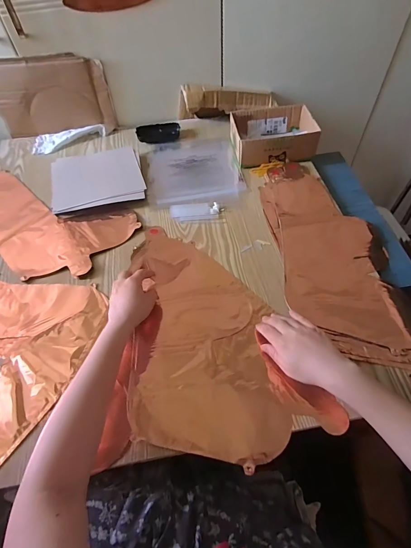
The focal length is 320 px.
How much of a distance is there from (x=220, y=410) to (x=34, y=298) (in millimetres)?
384

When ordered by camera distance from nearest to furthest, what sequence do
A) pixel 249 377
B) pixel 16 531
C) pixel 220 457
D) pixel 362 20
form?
pixel 16 531 → pixel 220 457 → pixel 249 377 → pixel 362 20

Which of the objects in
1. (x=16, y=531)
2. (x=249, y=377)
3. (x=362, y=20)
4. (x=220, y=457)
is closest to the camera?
(x=16, y=531)

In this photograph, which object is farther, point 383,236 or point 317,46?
point 317,46

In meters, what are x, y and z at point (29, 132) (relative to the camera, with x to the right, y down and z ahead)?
(-0.473, -0.380, 0.863)

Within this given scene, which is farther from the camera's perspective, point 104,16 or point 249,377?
point 104,16

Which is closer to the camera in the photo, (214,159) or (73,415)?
(73,415)

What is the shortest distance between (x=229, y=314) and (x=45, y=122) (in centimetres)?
72.7

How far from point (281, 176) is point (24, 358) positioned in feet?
2.036

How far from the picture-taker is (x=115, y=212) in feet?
2.266

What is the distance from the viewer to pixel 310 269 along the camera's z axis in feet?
1.899

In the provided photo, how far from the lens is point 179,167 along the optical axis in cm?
76.5

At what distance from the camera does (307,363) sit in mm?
425

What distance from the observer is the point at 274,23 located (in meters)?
0.762

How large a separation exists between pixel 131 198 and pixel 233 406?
1.552ft

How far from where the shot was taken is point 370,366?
19.11 inches

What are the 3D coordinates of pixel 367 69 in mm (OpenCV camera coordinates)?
(442, -558, 873)

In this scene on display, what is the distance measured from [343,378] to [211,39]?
0.806 m

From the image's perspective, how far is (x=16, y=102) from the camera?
0.786 meters

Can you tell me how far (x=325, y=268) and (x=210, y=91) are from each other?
1.817 feet

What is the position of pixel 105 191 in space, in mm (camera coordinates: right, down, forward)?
(-224, -185, 716)

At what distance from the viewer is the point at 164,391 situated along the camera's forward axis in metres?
0.472

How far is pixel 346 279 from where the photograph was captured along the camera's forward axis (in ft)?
1.858
